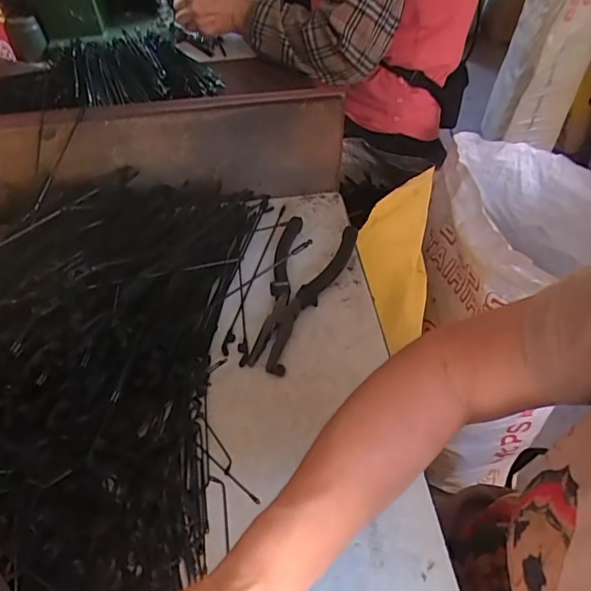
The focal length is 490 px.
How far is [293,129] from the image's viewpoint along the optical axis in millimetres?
511

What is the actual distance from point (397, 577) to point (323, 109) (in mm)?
419

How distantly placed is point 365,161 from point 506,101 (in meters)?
1.245

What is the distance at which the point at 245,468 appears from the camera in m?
0.357

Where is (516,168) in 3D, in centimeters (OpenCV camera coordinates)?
(39.8, -22.8, 88.8)

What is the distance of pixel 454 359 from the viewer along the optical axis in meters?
0.312

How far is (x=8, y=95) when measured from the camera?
681mm

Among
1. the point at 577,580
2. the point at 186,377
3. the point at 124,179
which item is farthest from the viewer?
the point at 124,179

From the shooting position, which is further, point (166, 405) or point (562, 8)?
point (562, 8)

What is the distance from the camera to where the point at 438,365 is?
31.7cm

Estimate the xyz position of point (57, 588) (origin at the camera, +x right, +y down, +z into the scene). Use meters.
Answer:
(-0.144, 0.176, 0.297)

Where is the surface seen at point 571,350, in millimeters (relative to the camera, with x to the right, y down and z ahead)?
(142, 28, 252)

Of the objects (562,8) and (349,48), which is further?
(562,8)

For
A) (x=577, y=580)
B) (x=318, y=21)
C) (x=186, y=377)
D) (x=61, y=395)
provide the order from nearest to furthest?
(x=577, y=580) < (x=61, y=395) < (x=186, y=377) < (x=318, y=21)

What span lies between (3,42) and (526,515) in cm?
95.6

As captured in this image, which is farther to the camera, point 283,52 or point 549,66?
point 549,66

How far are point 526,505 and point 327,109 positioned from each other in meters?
0.399

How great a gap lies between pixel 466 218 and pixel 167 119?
1.660ft

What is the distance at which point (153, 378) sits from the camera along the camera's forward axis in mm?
389

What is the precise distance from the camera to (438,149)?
1.037 m

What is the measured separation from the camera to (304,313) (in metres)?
0.446

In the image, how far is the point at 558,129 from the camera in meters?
1.830

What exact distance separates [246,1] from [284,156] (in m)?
0.404
